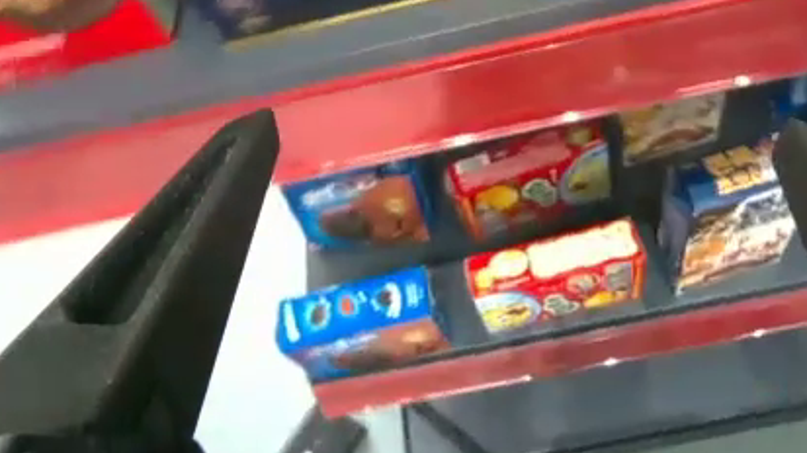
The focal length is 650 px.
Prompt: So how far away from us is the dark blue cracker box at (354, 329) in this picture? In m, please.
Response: 0.55

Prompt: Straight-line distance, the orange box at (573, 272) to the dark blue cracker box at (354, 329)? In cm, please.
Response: 19

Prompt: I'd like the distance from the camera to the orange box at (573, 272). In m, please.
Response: 0.56

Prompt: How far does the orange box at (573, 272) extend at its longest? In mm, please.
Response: 149

